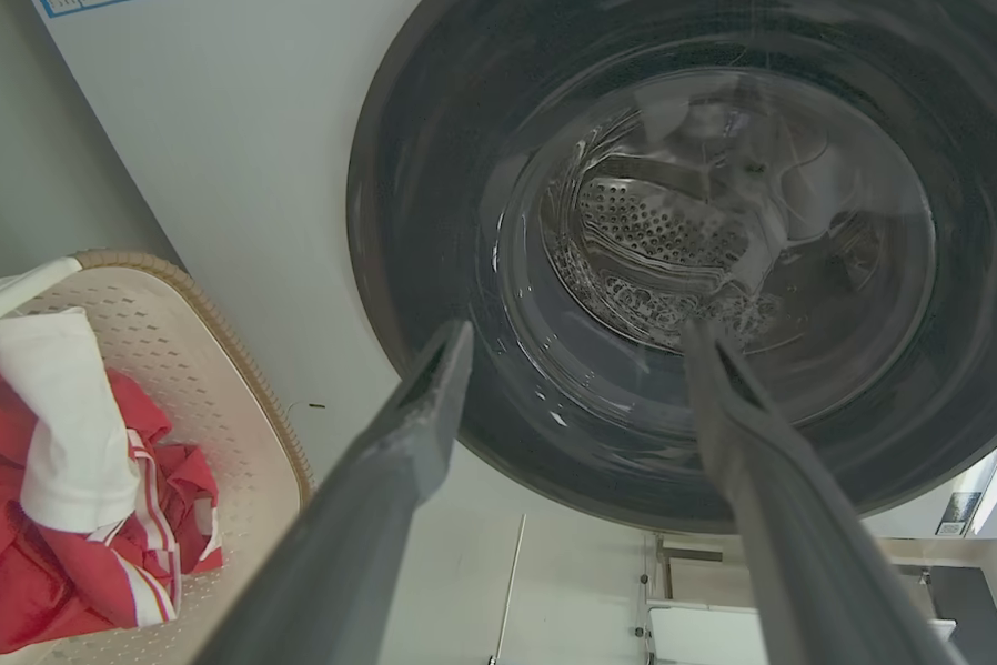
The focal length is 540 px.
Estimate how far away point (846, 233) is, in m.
0.365
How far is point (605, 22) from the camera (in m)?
0.300
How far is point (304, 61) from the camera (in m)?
0.353
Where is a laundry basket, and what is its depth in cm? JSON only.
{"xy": [169, 343], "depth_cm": 39.6}
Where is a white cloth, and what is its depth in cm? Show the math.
Position in the image: (41, 346)
Opposite edges: (34, 315), (91, 532)
Span in the image = √((91 - 34)² + (532 - 315)²) = 224 px
True span ≈ 13.8 cm
Depth = focal length × true span / span in the image = 540 × 13.8 / 224 = 33.3 cm
